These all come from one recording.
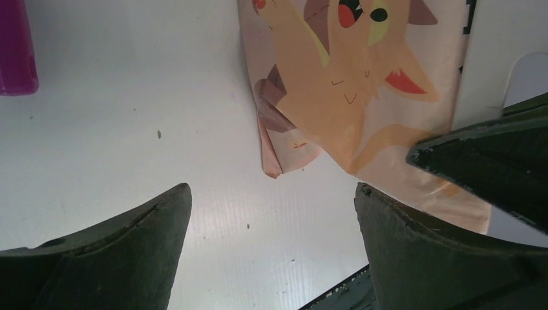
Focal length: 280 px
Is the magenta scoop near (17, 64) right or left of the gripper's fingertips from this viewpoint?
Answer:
left
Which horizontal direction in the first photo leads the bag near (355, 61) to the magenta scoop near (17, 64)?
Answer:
left
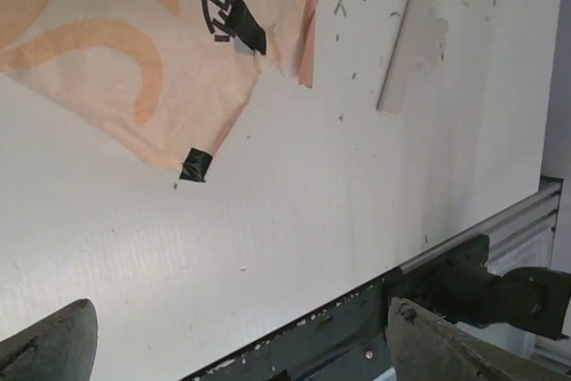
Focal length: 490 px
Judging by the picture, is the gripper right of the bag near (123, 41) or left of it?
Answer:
right
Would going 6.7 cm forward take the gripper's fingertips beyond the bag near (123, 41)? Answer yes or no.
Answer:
no
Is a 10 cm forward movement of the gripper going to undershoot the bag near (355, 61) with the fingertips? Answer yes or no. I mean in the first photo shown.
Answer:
no
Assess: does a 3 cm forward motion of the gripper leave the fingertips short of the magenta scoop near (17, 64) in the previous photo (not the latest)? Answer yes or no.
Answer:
yes
